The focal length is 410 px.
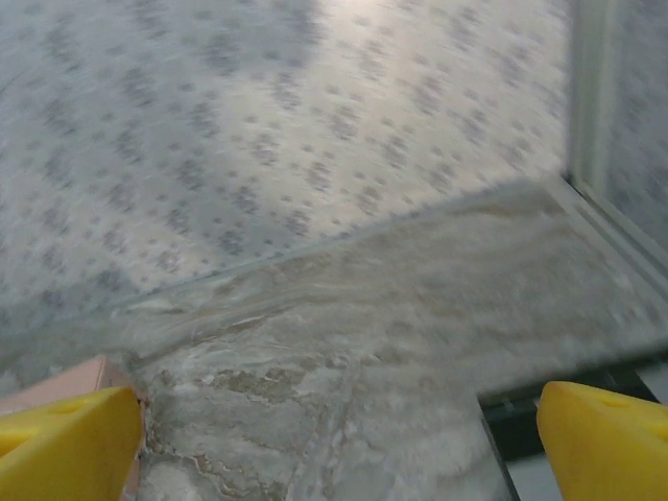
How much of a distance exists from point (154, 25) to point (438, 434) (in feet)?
1.756

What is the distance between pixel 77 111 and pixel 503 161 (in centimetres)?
59.0

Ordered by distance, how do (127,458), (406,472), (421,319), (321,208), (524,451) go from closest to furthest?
(127,458)
(524,451)
(406,472)
(421,319)
(321,208)

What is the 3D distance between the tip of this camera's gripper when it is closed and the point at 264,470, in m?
0.352

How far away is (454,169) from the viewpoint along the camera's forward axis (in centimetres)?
60.4

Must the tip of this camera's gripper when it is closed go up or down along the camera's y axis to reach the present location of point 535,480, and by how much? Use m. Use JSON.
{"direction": "down", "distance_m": 0.124}

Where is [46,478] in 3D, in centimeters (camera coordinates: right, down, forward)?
(-4.7, 3.7, 6.6)

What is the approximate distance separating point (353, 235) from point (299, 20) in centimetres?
30.8

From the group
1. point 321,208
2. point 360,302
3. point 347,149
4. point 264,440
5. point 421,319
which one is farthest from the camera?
point 321,208

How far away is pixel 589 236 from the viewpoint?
0.484 meters

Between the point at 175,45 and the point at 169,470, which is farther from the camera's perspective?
the point at 175,45

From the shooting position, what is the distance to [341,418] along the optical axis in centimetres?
40.7

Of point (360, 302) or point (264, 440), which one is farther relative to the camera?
point (360, 302)

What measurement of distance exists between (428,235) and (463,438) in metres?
0.289

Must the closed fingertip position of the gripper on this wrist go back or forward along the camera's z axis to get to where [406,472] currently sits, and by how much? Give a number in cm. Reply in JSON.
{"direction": "forward", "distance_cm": 25.6}

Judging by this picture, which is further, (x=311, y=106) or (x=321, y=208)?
(x=321, y=208)

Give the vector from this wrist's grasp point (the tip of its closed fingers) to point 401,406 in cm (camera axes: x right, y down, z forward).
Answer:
(6.3, 11.6, 30.3)

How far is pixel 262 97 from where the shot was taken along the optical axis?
52.6cm

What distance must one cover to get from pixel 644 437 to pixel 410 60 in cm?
52.2

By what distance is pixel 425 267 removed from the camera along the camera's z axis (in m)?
0.530

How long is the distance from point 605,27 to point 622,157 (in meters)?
0.158

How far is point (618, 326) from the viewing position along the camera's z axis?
389mm

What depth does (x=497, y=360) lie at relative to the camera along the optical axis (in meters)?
0.401

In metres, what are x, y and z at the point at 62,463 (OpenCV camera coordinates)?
(-0.047, 0.037, 0.069)

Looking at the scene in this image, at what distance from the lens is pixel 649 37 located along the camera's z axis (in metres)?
0.416

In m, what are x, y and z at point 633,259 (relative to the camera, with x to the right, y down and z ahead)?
(0.326, 0.009, 0.442)

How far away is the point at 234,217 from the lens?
63.2cm
